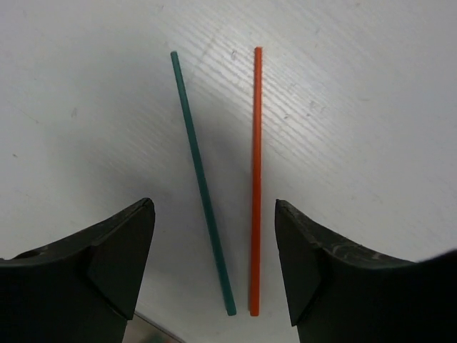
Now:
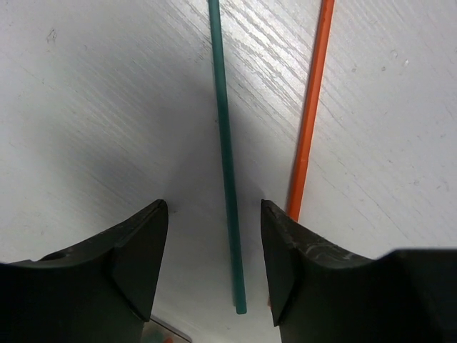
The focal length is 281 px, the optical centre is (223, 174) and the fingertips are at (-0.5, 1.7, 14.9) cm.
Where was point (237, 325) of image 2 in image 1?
[225, 330]
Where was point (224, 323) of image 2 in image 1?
[213, 328]
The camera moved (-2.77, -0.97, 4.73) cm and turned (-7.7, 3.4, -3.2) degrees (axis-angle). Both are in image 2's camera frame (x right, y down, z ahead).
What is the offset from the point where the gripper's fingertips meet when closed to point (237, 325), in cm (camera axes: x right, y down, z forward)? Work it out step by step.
Match in image 1: (225, 330)
Lens distortion: small
Without the rotation = (225, 330) rotated by (7.7, -3.4, 3.2) degrees = (201, 283)
Shift in y = 283 - 325 = -42 px
Pixels from centre = 283 - 174 = 109 px
Depth = (focal length * move down - pixels from centre * move ahead) / shift = (281 * (-0.97) - 109 * 4.73) / (-42) = (-272.57 - 515.57) / (-42) = -788.14 / (-42) = 18.8 cm
Right of the camera = (x - centre x) * depth / focal length = (237 - 223) * 18.8 / 281 = 0.9 cm
Down from the camera = (y - centre y) * depth / focal length = (325 - 174) * 18.8 / 281 = 10.1 cm
Offset = (right, down, depth) - fingertips = (0.9, 10.1, 18.8) - (-0.5, 1.7, 14.9) = (1.4, 8.4, 3.9) cm
Between the fingers? no
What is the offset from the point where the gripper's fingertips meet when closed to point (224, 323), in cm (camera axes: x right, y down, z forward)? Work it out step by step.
Match in image 1: (213, 328)
Lens distortion: small
Without the rotation = (213, 328) rotated by (7.7, -3.4, 3.2) degrees = (190, 281)
Shift in y = 281 - 323 = -42 px
Pixels from centre = 281 - 174 = 107 px
Depth = (focal length * move down - pixels from centre * move ahead) / shift = (281 * (-0.97) - 107 * 4.73) / (-42) = (-272.57 - 506.11) / (-42) = -778.68 / (-42) = 18.5 cm
Right of the camera = (x - centre x) * depth / focal length = (224 - 223) * 18.5 / 281 = 0.1 cm
Down from the camera = (y - centre y) * depth / focal length = (323 - 174) * 18.5 / 281 = 9.8 cm
Offset = (right, down, depth) - fingertips = (0.1, 9.8, 18.5) - (-0.5, 1.7, 14.9) = (0.6, 8.1, 3.6) cm
Between the fingers? no
